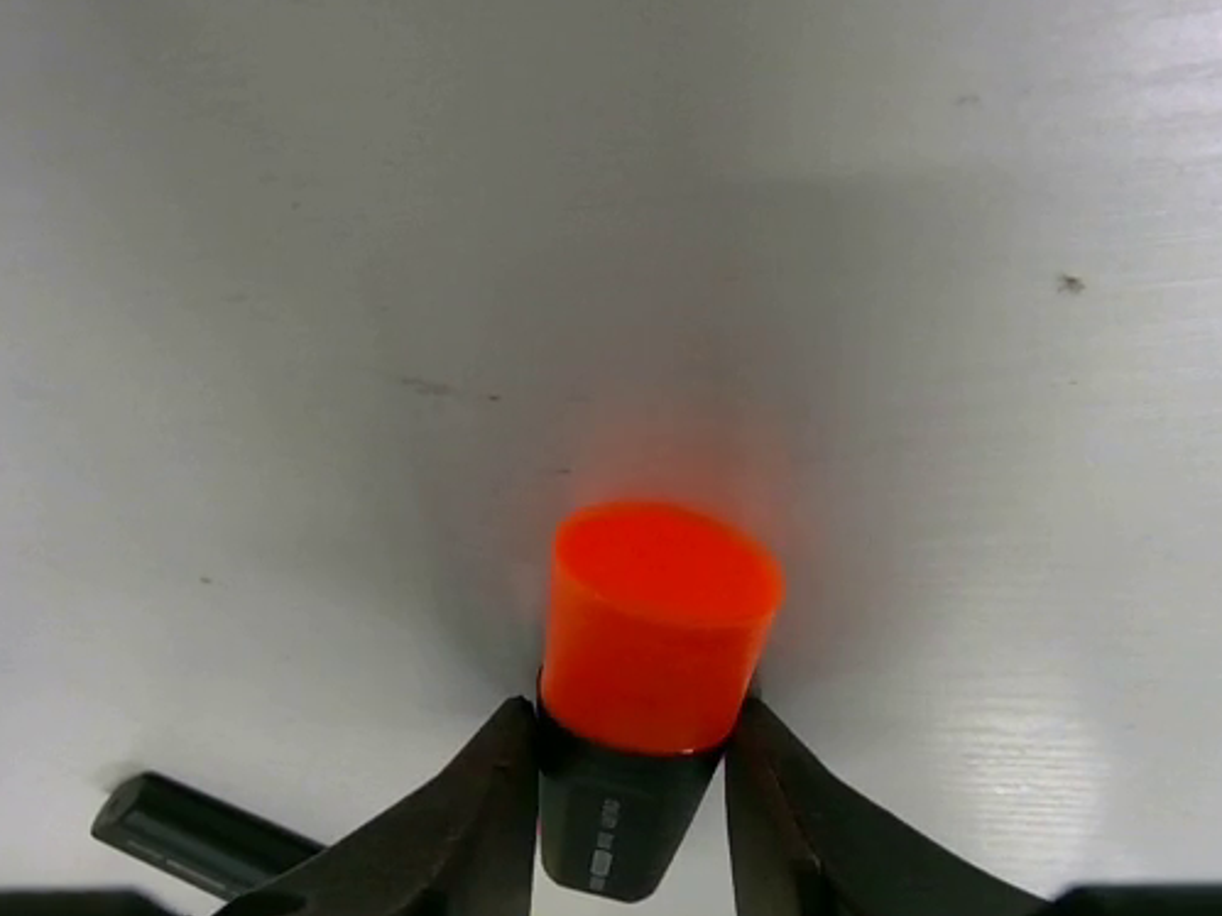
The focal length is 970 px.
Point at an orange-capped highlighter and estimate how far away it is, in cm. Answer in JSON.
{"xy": [664, 598], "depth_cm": 10.8}
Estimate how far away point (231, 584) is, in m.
0.14
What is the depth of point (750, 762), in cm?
11.7
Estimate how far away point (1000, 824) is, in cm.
16.4
